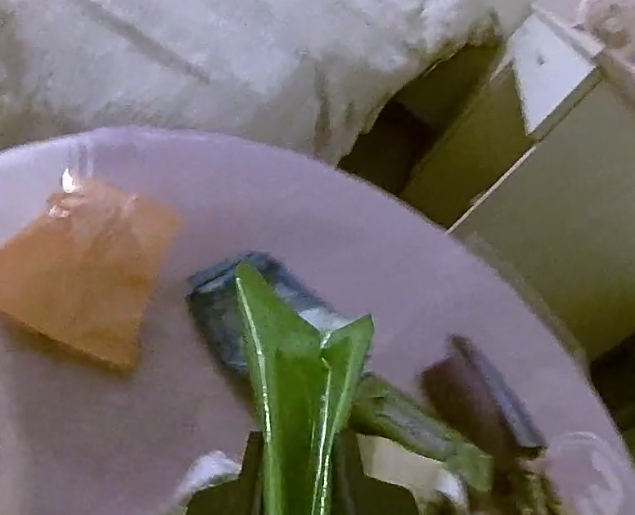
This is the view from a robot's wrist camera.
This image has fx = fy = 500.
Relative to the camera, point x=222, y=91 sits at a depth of 17 inches.
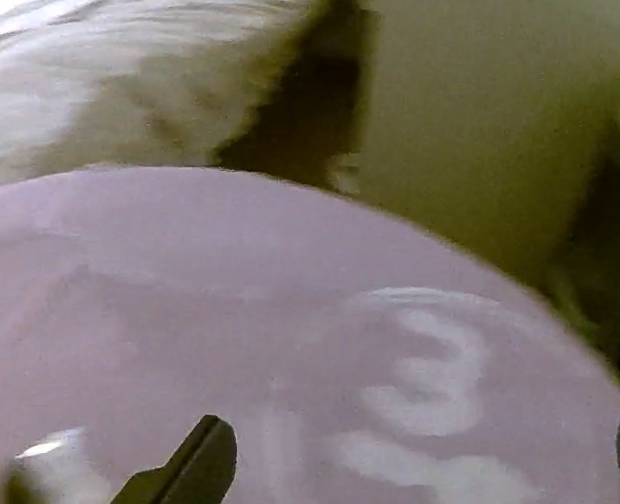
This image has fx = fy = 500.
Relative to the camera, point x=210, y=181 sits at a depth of 12 inches.
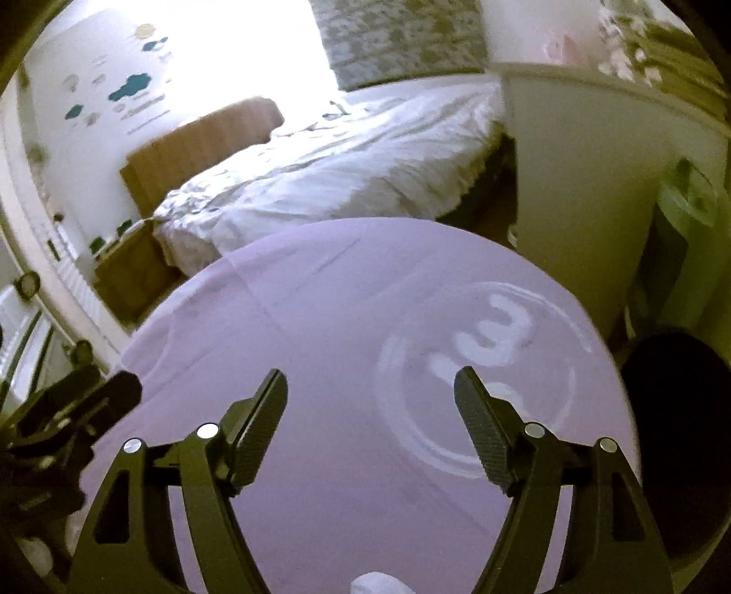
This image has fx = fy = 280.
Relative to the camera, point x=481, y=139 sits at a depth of 37 inches.
